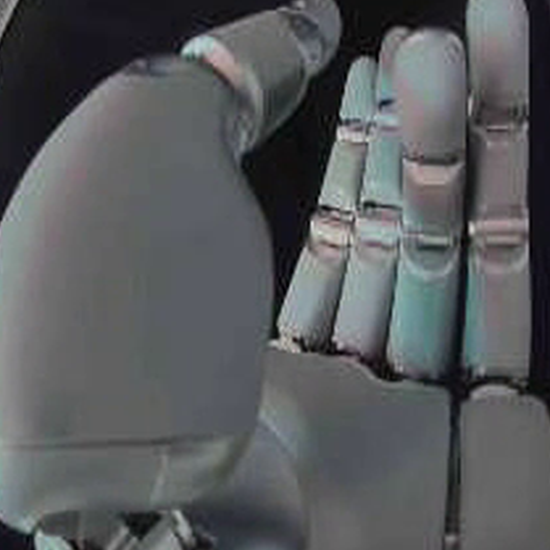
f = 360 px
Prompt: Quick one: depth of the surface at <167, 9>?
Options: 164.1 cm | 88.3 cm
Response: 88.3 cm

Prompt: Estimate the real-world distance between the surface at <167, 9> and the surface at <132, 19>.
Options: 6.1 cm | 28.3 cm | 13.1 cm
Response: 13.1 cm

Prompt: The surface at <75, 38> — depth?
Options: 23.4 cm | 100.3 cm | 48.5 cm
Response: 100.3 cm

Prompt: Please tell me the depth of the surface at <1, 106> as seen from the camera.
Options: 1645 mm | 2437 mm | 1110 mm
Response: 1110 mm

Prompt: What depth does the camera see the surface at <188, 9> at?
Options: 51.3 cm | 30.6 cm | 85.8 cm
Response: 85.8 cm

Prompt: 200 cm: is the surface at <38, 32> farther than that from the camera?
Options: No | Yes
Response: No

